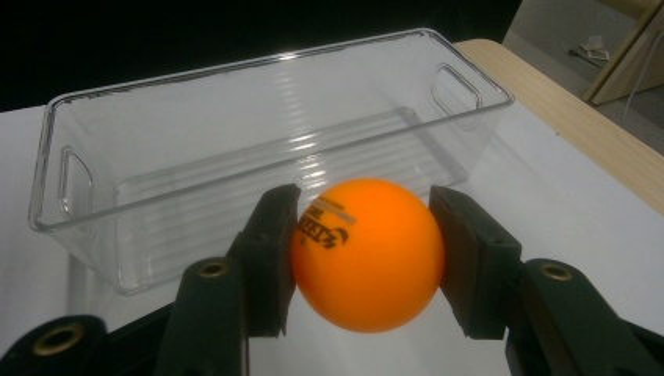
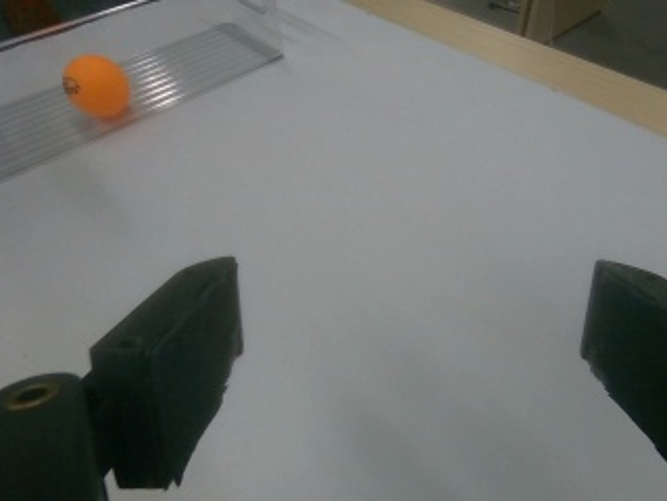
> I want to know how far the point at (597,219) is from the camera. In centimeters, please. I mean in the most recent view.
24.0 cm.
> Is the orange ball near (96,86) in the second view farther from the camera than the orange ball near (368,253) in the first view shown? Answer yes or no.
Yes.
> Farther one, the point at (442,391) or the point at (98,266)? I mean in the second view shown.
The point at (98,266).
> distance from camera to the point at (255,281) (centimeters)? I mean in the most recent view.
23.6 cm.
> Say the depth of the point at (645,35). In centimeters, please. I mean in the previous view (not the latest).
123.6 cm.
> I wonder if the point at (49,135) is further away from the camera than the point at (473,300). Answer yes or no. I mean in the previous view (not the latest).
Yes.
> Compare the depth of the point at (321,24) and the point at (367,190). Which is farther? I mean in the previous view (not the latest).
The point at (321,24).
